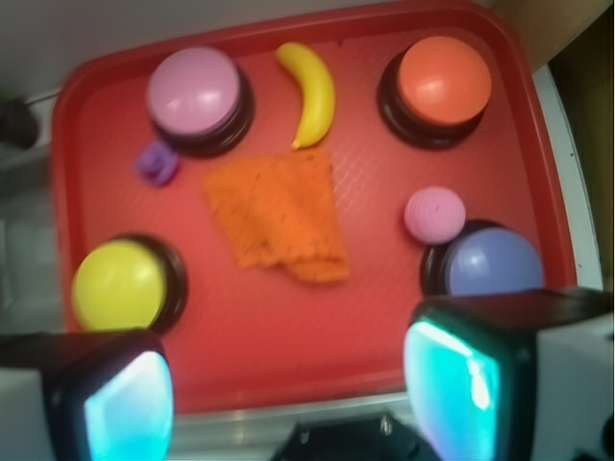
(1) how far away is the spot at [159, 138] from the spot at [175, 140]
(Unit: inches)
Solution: 1.0 in
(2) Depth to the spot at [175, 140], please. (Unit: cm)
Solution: 24.6 cm
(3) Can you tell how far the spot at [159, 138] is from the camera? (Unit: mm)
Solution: 262 mm
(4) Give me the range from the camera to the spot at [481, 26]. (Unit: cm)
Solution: 25.6 cm
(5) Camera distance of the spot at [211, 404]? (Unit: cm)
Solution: 23.9 cm
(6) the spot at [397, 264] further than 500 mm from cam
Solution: No
